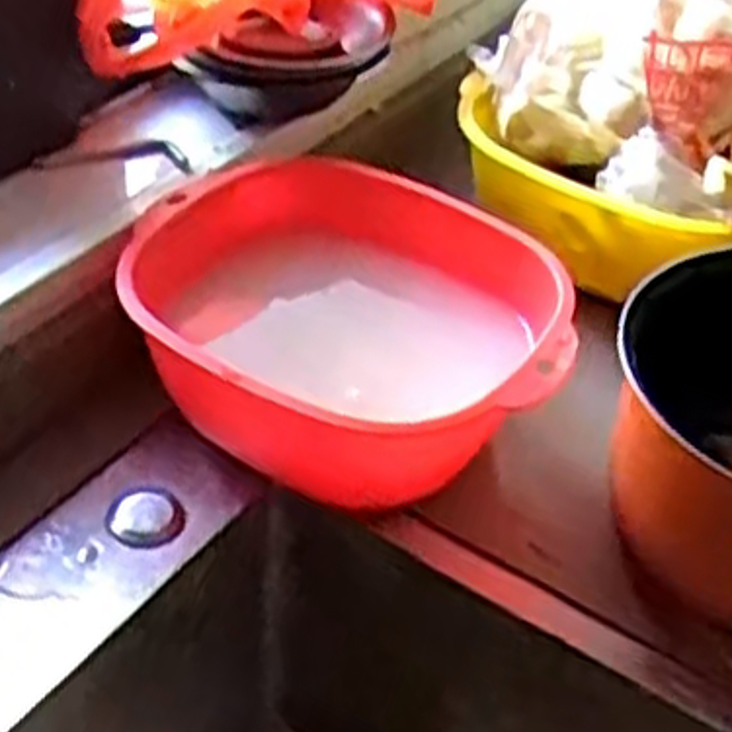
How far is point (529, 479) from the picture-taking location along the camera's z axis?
0.795 m

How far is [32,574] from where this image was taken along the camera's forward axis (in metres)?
0.620

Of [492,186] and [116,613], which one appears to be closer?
[116,613]

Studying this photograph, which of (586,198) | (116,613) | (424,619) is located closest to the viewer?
(116,613)

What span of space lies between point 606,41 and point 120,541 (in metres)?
0.398

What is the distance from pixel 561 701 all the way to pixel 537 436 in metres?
0.172

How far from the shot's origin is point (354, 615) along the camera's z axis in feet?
2.318

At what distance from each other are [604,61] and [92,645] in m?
0.440

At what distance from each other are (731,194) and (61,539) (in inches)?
16.14

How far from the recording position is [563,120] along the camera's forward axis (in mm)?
773

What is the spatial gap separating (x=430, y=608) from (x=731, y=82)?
1.153ft

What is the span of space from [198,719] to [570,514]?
262 millimetres

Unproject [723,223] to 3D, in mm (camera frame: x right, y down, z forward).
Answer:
(202, -81, 725)

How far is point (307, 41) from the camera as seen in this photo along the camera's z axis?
772 mm

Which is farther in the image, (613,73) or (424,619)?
(613,73)

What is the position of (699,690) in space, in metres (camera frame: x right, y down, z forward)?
(0.154, 0.150, 0.603)

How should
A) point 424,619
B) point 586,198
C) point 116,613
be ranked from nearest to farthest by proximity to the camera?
point 116,613 < point 424,619 < point 586,198

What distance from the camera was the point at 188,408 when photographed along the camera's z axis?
655 mm

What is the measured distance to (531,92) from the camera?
30.57 inches

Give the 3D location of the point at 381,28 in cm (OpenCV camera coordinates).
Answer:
(1.0, -21.1, 79.5)

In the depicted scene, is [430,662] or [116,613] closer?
[116,613]

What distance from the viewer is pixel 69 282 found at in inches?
26.10

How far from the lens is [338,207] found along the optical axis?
726 mm
